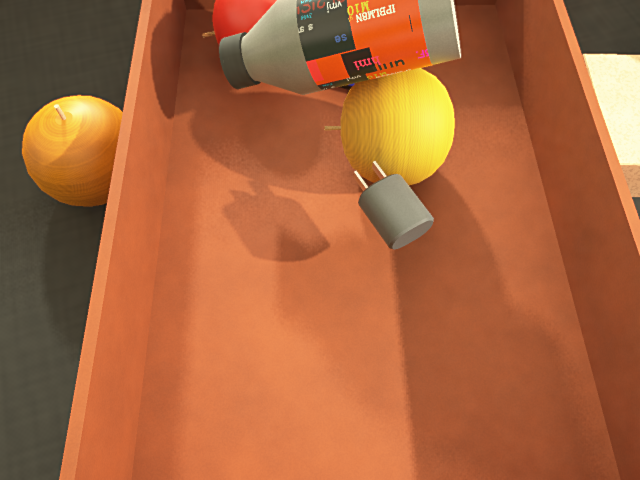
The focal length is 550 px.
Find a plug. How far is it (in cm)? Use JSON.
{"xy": [393, 209], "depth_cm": 29.1}
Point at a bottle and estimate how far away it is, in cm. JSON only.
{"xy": [340, 43], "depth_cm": 28.1}
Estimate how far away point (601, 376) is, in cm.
29.6
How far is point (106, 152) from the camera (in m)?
0.314
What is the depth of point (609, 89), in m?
0.358
